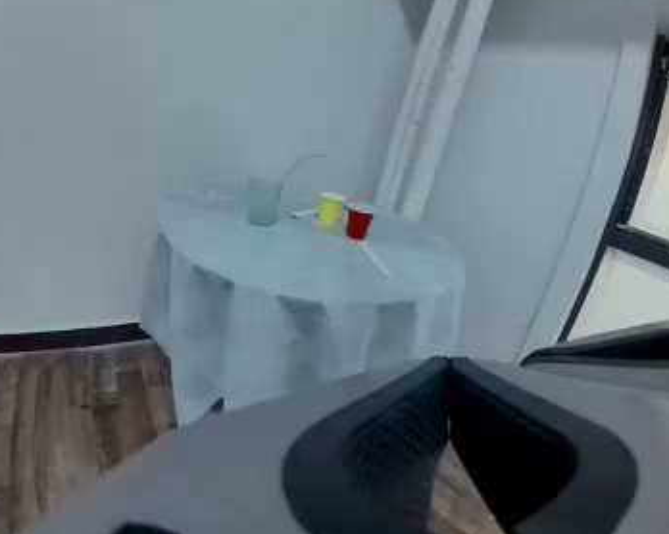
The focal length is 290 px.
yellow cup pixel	x=331, y=208
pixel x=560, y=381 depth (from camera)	0.070 m
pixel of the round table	x=300, y=298
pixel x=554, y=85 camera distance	0.699 m
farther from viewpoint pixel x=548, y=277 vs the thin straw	the thin straw
